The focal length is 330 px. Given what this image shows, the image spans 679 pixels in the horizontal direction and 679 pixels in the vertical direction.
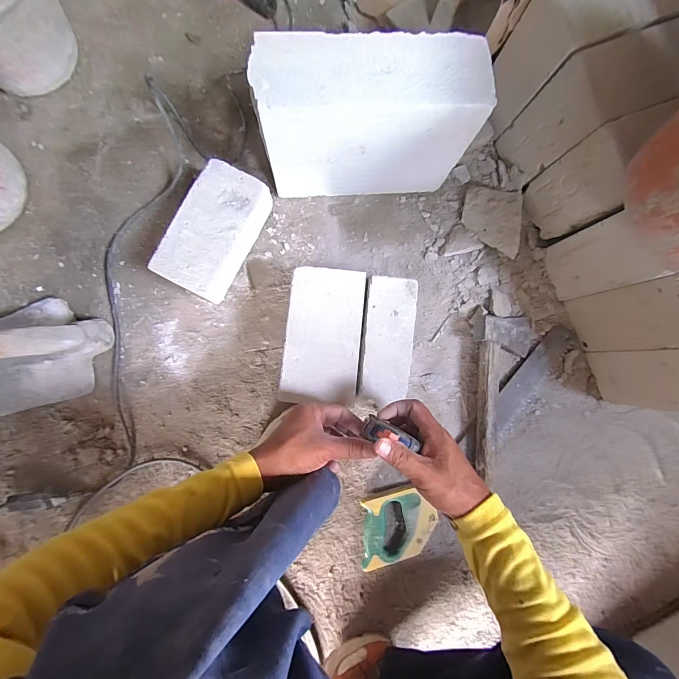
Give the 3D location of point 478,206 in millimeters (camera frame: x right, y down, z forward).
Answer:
(246, -235, 582)

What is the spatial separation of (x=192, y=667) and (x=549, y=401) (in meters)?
0.641

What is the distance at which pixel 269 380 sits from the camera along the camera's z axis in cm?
56.5

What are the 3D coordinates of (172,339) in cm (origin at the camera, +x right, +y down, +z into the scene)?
(-27.7, 0.0, 54.9)

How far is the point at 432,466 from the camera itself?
34.6 cm

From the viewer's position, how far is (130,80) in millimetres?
572

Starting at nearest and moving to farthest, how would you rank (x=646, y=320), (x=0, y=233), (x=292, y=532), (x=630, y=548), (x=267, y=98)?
(x=292, y=532)
(x=267, y=98)
(x=646, y=320)
(x=0, y=233)
(x=630, y=548)

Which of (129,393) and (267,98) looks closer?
(267,98)

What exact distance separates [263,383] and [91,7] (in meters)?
0.709

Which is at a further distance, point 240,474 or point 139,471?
point 139,471

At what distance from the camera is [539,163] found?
0.541 meters

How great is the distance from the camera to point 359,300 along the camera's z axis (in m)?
0.478

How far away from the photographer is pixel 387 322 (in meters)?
0.476

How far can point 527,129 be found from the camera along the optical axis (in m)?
0.537

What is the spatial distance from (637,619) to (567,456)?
0.310m

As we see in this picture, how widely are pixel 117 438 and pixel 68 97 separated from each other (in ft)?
1.908

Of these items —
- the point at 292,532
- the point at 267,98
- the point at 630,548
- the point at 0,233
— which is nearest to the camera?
the point at 292,532

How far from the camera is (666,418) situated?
0.615 metres

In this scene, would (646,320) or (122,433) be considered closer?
(646,320)

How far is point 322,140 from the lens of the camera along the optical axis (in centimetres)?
44.4

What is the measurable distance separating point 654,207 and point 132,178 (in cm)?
74.0

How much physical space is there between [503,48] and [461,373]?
524mm

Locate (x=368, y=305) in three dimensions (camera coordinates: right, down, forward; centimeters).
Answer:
(4.2, -4.9, 47.6)
